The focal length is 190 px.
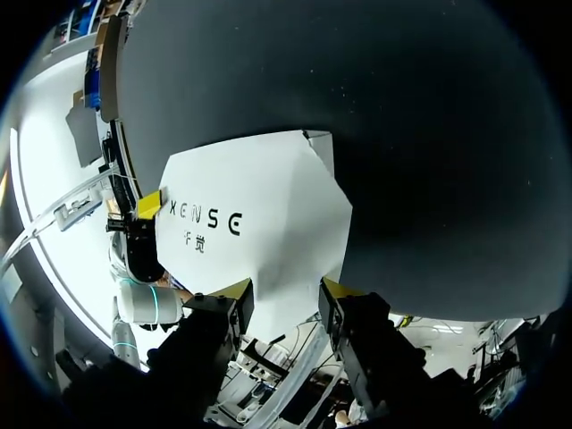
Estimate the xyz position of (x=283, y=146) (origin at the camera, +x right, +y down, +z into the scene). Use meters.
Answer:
(-0.003, -0.042, 0.109)

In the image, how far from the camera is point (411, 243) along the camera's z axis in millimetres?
129

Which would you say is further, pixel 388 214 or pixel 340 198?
pixel 388 214

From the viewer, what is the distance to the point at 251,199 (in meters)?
0.118

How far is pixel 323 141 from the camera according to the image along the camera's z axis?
118mm

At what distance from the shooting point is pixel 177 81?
0.611 feet

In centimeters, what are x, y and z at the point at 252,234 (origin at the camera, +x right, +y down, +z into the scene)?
(-2.3, 1.2, 11.6)

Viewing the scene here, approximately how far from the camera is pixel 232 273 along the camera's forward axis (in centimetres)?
12.5

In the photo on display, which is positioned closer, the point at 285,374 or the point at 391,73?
the point at 391,73

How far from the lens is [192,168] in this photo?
0.160 meters

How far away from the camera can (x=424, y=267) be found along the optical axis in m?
0.130

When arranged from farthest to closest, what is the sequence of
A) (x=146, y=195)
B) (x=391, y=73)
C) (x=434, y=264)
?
(x=146, y=195)
(x=434, y=264)
(x=391, y=73)

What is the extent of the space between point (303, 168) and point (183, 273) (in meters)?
0.150

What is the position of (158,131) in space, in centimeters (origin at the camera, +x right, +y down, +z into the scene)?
(-24.7, -15.9, 27.0)

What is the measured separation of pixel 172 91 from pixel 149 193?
36.3cm

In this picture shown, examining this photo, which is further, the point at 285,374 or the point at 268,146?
the point at 285,374

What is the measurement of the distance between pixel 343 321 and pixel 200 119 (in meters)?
0.246

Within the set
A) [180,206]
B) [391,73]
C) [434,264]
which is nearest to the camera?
[391,73]

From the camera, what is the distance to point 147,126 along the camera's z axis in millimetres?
291

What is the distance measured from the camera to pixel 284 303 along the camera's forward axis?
112mm

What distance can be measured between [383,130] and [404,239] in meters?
0.086

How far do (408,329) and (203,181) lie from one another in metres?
1.745

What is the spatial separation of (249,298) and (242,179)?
7.6 centimetres
